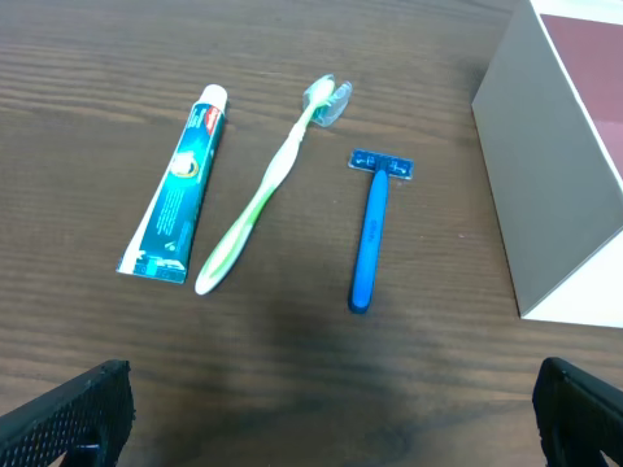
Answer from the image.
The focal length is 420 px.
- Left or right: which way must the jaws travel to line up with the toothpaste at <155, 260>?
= left
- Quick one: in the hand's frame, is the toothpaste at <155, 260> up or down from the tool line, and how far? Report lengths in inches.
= 1.4 down
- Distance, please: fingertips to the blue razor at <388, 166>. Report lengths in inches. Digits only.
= 8.1
